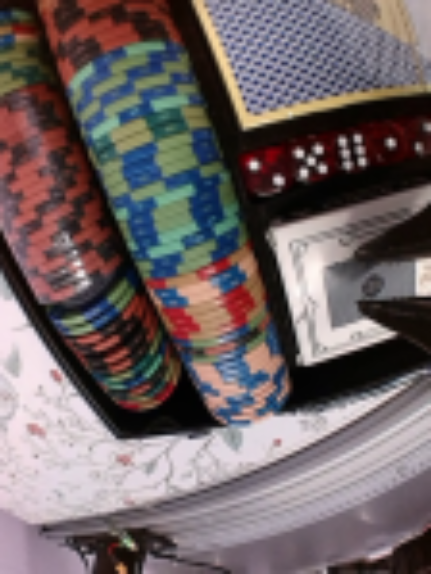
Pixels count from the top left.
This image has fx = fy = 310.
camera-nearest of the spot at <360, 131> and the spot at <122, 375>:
The spot at <360, 131>
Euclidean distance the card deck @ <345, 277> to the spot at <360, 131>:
5.4 centimeters
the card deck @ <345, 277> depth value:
10.6 centimeters
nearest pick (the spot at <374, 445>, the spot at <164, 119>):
The spot at <164, 119>
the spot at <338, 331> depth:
11.7 centimeters
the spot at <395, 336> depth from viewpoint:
11.9 centimeters
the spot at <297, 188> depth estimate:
10.1 centimeters
